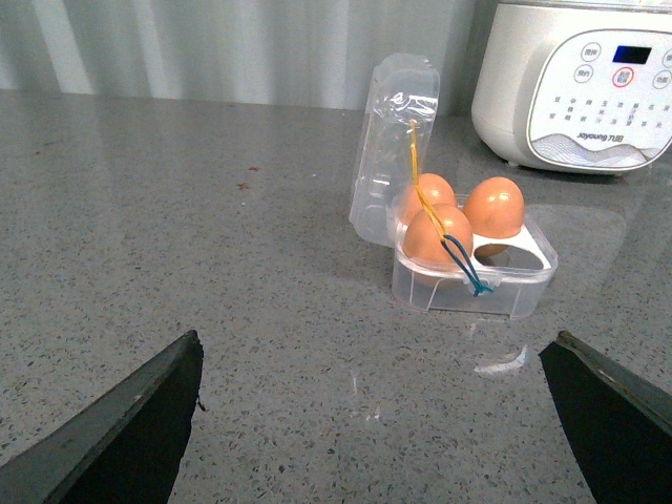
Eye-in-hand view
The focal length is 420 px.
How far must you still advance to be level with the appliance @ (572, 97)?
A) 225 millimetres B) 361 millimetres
B

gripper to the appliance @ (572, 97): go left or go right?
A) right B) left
A

